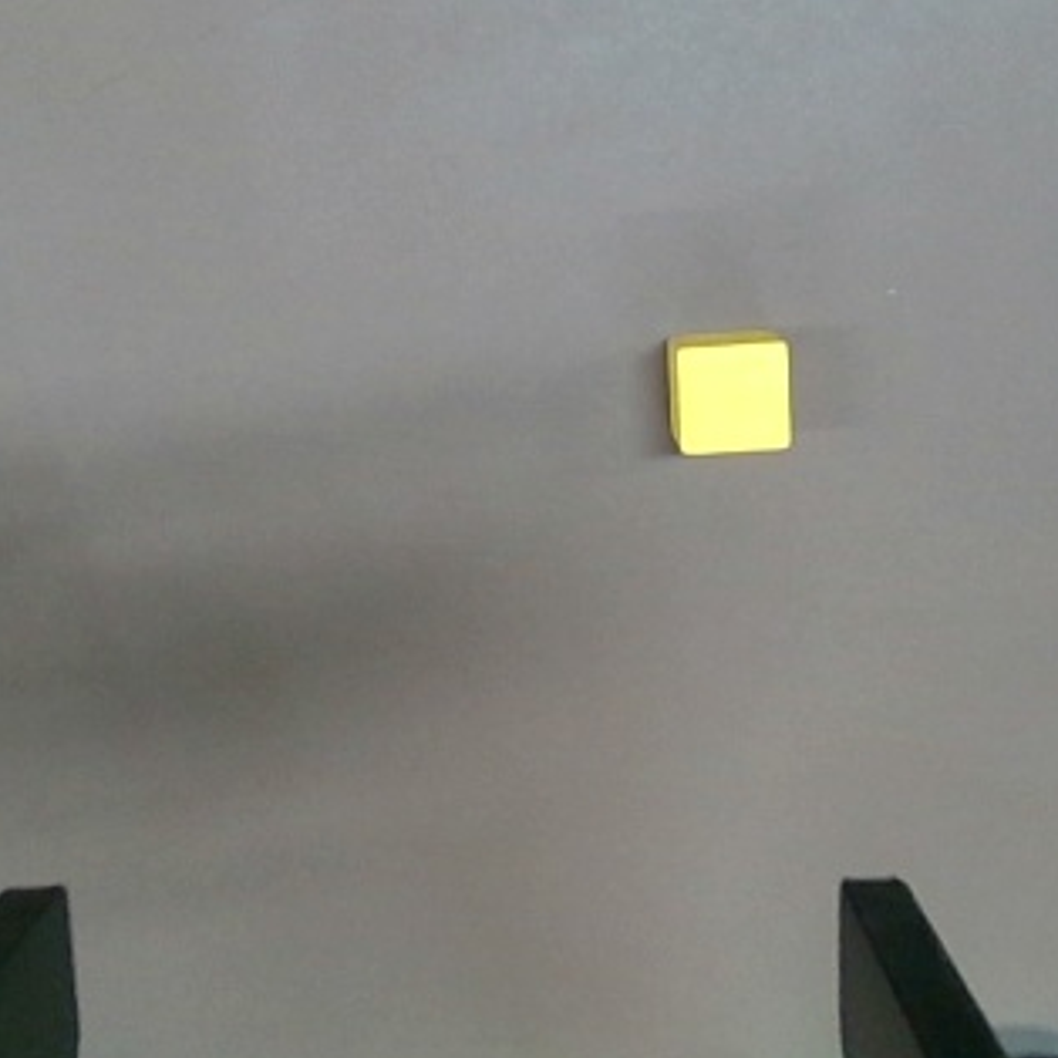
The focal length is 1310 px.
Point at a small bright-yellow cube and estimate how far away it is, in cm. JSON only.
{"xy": [726, 379], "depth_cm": 58.5}
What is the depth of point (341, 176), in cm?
61.7
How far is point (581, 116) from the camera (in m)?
0.610
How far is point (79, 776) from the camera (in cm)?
67.7
